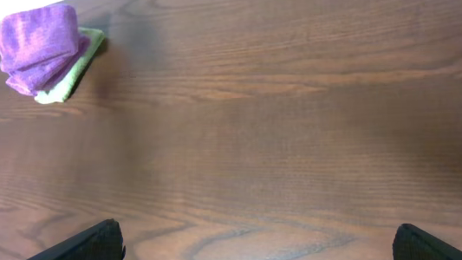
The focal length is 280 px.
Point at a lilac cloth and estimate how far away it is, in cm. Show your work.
Pixel: (39, 42)
Edges: (0, 66), (77, 28)
Apparent size = sqrt((77 - 0)^2 + (66 - 28)^2) = 86 px
True size ≈ 15.5 cm
Distance = focal length * true size / apparent size = 280 * 15.5 / 86 = 50.5 cm
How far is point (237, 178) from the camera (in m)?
0.360
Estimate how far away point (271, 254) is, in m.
0.311
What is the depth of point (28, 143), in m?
0.547
